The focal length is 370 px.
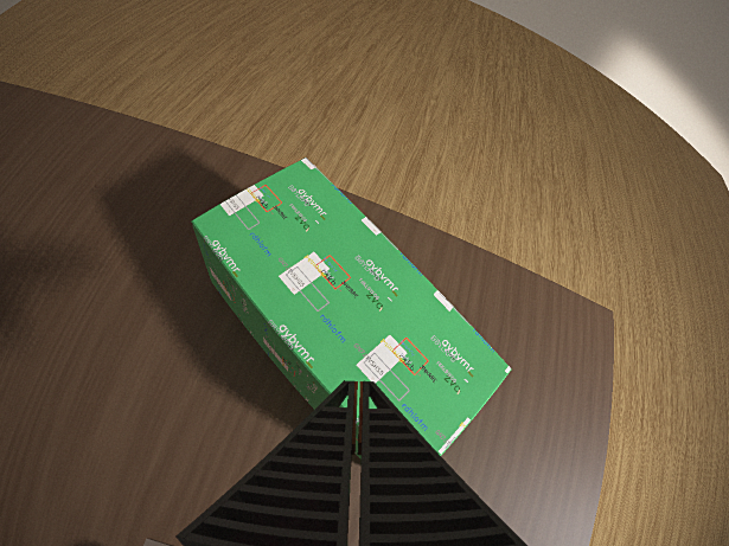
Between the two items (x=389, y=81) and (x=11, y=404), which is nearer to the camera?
(x=11, y=404)

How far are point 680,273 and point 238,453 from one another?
9.410 feet

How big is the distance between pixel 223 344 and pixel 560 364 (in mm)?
273

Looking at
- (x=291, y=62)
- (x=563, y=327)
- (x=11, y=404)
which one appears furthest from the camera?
(x=291, y=62)

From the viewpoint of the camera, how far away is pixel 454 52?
232.6 centimetres

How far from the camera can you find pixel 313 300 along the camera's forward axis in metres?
0.174

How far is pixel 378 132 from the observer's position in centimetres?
169.6

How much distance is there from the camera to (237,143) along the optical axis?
1476 millimetres

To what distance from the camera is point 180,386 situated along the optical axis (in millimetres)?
211

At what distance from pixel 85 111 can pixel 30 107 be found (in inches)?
4.12

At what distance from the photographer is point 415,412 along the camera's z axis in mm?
160

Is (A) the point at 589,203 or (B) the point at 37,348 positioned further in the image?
(A) the point at 589,203

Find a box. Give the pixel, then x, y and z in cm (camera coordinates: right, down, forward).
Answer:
(344, 303), at (-1.0, 1.5, 17.6)

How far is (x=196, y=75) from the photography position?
64.53 inches

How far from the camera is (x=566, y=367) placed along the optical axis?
282 mm

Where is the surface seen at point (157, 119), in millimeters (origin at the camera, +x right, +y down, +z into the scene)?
(-997, -738, 1450)

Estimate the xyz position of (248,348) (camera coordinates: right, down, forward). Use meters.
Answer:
(-0.078, 0.051, 0.233)

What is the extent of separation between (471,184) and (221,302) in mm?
1627
